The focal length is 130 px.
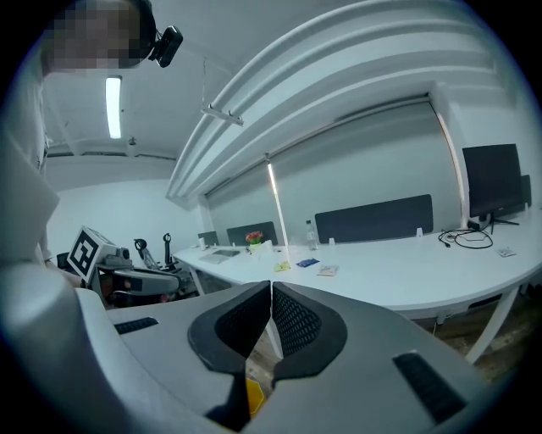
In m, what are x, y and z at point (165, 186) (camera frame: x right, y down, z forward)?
(-2.636, -0.825, 2.641)

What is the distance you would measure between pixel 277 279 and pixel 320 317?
24.30 inches

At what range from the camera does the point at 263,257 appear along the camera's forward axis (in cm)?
100.8

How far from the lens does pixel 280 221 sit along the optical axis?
1518 millimetres

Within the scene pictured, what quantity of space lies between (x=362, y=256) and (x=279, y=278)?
459 millimetres

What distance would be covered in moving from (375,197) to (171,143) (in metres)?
4.092

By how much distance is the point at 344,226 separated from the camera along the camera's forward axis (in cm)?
82.0

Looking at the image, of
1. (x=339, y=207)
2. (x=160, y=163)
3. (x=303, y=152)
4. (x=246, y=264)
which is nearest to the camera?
(x=246, y=264)

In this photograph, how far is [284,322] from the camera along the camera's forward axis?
0.079 m

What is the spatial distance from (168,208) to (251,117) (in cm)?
284.1

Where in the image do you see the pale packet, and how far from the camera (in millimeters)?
(328, 270), 563 millimeters

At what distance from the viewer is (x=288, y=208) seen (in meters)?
1.419

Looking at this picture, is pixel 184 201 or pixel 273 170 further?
pixel 184 201

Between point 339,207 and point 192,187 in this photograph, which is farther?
point 192,187

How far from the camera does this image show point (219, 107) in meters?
0.840

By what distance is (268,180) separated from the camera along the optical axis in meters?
1.540

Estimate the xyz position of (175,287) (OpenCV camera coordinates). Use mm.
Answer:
(-153, 110, 164)

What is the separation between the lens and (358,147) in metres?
0.878
